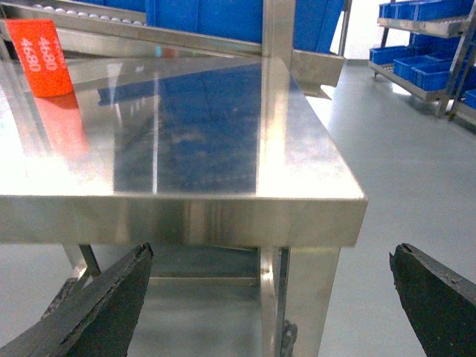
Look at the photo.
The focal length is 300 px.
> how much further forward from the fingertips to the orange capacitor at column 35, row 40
approx. 12.2 in
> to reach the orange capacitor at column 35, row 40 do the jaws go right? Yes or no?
no
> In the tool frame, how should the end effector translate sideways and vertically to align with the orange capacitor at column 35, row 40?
left: 10.2 in and up: 1.7 in
